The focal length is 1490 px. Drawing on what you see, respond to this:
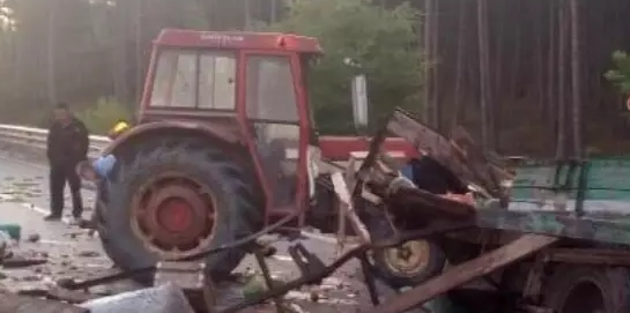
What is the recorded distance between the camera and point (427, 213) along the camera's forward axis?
34.6 ft

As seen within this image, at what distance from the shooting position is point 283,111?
14.2 metres

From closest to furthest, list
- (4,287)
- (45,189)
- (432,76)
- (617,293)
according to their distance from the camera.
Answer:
1. (617,293)
2. (4,287)
3. (45,189)
4. (432,76)

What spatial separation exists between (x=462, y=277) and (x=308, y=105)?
5.02 meters

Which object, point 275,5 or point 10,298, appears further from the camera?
point 275,5

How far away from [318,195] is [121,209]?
1875mm

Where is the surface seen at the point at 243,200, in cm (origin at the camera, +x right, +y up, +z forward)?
(-65, -40, 1362)

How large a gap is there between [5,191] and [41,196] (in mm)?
1577

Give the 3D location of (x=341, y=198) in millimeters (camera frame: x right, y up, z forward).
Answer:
(194, -303, 10861)

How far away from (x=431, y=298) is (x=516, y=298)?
2.21 feet

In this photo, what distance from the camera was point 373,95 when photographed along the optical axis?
121 feet

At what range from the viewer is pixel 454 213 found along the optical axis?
1025cm

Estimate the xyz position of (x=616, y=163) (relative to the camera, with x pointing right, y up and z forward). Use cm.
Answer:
(189, -4, 921)

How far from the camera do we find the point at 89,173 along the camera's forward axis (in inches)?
817

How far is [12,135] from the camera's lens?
43.6 metres

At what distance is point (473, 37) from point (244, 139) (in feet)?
157

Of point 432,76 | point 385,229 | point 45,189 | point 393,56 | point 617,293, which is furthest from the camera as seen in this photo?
point 432,76

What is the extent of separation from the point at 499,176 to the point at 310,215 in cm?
305

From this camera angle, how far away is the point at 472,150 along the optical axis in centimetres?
1097

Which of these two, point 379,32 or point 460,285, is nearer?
point 460,285

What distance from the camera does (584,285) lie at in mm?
8847

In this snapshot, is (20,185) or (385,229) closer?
(385,229)

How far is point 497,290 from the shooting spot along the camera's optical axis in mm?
9826
